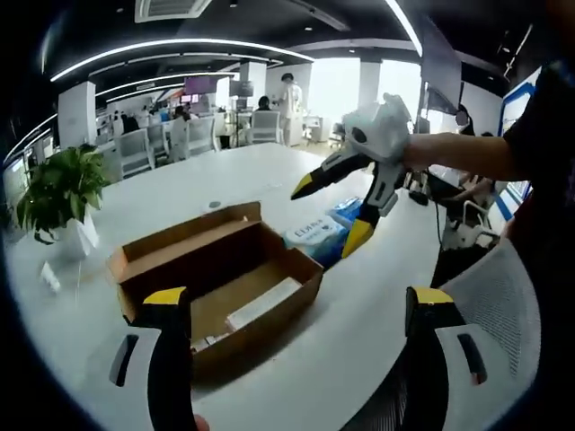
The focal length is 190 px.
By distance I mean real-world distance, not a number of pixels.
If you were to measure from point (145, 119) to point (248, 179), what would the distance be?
17.375ft

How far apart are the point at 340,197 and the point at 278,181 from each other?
244 millimetres

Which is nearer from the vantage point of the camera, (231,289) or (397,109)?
(397,109)

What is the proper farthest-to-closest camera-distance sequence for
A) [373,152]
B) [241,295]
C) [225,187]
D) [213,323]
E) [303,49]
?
1. [303,49]
2. [225,187]
3. [241,295]
4. [213,323]
5. [373,152]

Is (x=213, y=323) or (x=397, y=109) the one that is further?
(x=213, y=323)

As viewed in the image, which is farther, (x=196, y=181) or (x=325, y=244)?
(x=196, y=181)

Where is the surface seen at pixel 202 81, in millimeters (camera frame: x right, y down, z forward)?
(-1570, -2149, 2396)

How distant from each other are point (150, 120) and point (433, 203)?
586.8 centimetres

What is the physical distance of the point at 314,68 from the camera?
4.646 meters

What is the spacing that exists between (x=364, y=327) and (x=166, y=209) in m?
0.611

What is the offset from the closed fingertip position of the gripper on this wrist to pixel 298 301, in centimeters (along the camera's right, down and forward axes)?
(0.7, 8.3, 12.7)

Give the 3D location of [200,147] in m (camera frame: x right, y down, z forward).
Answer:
(-1.200, -0.771, 2.110)

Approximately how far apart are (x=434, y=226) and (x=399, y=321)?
0.418 metres

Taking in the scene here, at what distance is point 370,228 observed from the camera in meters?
0.199

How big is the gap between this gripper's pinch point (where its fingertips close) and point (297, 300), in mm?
145

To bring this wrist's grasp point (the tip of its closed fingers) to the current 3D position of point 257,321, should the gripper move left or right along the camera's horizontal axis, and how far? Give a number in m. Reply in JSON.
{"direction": "left", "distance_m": 0.043}

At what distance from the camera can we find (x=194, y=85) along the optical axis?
2.328m

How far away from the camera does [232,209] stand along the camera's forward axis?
1.494 ft

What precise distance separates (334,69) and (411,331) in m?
6.019

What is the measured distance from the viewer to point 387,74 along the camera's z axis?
3.623 meters

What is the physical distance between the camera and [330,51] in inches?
161.03

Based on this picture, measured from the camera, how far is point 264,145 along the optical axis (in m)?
1.217

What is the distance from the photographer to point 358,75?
4.075 m

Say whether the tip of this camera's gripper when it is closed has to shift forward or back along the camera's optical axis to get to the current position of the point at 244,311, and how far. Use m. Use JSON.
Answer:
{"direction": "forward", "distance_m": 0.093}

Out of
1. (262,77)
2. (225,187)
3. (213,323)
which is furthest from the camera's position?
(262,77)

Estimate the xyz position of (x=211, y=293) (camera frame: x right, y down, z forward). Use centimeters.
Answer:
(-15.2, 15.3, 29.6)

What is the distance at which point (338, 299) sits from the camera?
0.312 metres
